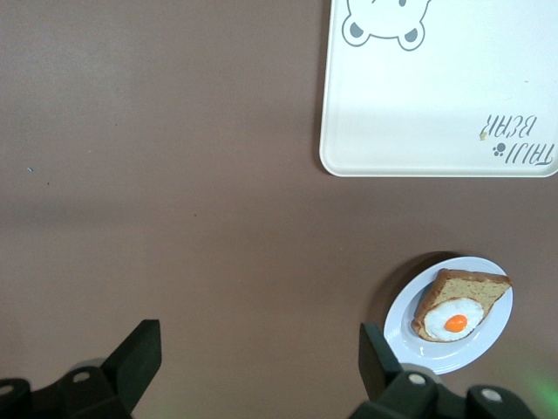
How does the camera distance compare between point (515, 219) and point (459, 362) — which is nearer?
point (515, 219)

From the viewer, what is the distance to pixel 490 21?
0.412 meters

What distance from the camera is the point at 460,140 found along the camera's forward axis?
45.8 centimetres

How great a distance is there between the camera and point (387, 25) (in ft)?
1.291

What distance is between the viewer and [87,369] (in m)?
0.111

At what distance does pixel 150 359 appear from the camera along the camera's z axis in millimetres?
140

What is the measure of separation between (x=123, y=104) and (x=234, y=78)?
126mm

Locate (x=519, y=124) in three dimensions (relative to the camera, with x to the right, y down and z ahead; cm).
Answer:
(33.0, -12.3, 46.5)

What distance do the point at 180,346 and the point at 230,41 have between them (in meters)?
0.412

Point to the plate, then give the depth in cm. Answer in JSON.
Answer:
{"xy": [493, 313], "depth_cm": 54.1}

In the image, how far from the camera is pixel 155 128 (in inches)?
15.28

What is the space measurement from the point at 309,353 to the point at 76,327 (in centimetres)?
34.0

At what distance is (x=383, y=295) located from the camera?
52.6 cm

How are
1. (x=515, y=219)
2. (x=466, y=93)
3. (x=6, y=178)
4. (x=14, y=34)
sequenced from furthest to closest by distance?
1. (x=515, y=219)
2. (x=466, y=93)
3. (x=6, y=178)
4. (x=14, y=34)

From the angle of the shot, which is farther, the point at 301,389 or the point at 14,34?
the point at 301,389

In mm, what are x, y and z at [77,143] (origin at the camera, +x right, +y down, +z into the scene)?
(-231, -78, 378)

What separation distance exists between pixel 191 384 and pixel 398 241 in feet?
1.255

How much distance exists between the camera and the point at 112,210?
41.0cm
